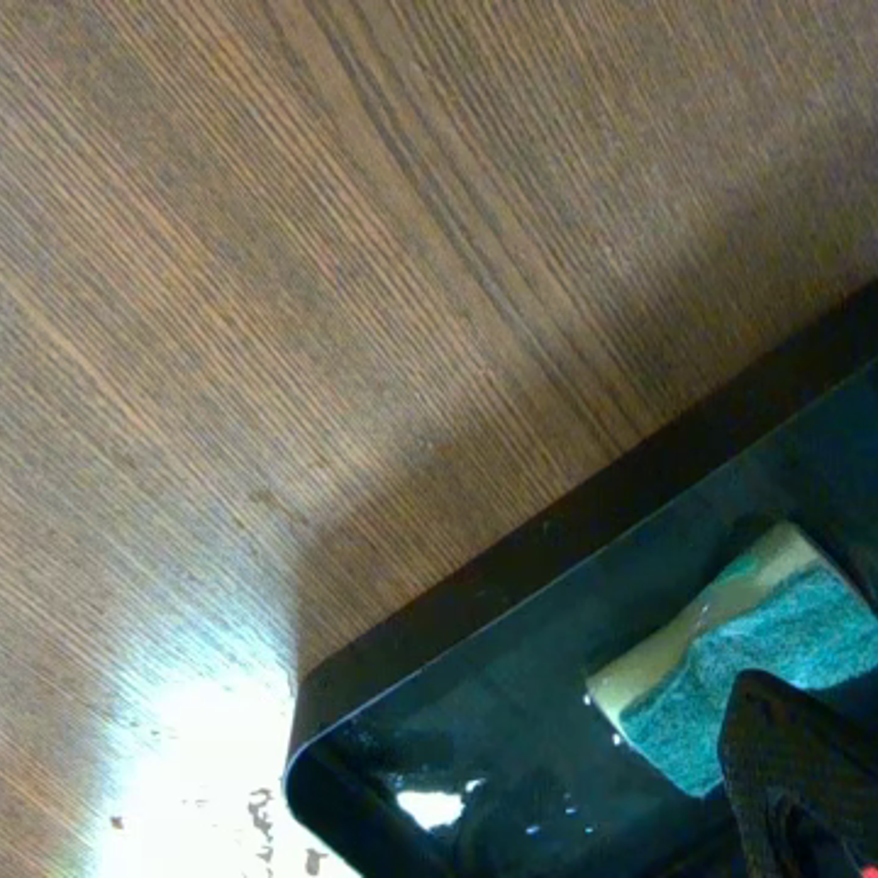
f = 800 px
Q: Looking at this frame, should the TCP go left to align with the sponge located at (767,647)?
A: No
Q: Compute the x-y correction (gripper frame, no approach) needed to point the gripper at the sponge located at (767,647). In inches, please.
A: 5.7 inches right and 4.3 inches down
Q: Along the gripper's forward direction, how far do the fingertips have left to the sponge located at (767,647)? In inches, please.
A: Around 5.5 inches
